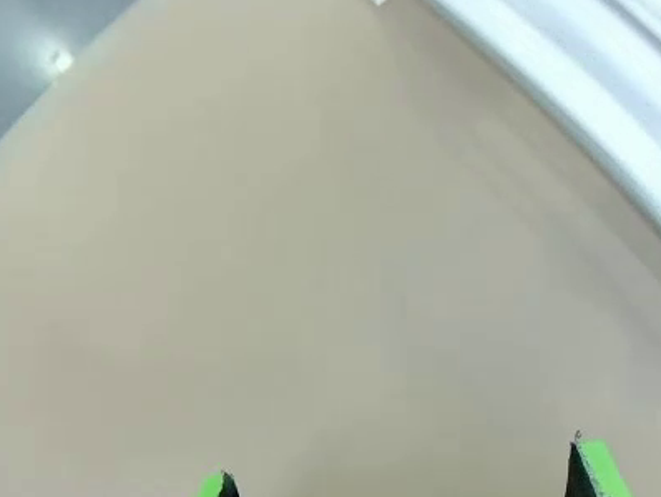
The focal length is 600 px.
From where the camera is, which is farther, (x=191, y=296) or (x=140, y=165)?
(x=140, y=165)

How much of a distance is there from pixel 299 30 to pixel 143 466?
24.6cm

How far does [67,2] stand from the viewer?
63.96 inches

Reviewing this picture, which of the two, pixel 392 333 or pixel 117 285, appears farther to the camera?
pixel 117 285

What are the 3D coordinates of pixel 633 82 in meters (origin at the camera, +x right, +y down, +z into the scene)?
(0.144, -0.082, 0.257)

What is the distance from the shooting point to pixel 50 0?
1650mm

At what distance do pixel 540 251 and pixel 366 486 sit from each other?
0.437 ft

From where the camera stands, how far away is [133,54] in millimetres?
343

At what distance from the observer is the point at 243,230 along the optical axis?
29.9 centimetres

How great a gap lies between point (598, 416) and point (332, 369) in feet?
0.404

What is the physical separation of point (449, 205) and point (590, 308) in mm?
80

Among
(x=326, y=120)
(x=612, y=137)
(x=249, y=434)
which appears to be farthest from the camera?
(x=326, y=120)

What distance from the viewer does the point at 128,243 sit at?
0.316 meters

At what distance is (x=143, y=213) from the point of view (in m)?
0.317

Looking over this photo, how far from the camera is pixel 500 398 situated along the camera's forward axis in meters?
0.252

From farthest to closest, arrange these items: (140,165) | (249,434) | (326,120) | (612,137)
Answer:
(140,165)
(326,120)
(249,434)
(612,137)

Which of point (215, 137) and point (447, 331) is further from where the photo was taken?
point (215, 137)

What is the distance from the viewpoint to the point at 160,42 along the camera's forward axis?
0.339 metres

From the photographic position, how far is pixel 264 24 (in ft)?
1.055

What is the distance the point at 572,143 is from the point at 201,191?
0.612ft

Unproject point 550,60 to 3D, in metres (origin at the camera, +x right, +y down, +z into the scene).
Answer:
(0.105, -0.093, 0.269)

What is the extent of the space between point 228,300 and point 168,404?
0.205 feet

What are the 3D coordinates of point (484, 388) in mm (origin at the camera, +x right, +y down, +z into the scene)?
(68, 61, 255)
